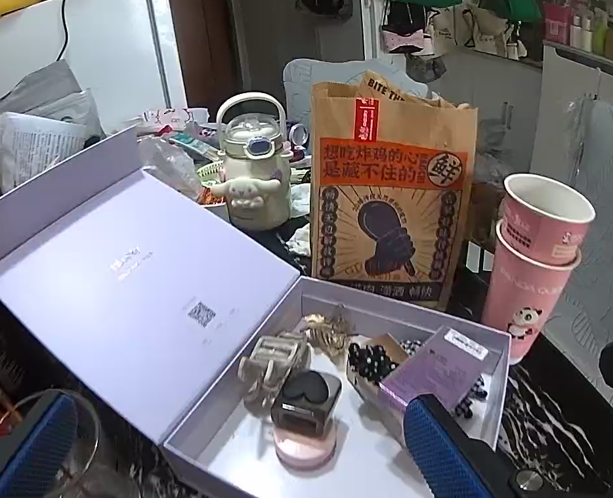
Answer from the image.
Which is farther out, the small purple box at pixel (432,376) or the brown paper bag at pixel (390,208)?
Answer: The brown paper bag.
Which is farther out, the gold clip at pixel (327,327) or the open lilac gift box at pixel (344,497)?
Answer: The gold clip.
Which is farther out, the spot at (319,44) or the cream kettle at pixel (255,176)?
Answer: The spot at (319,44).
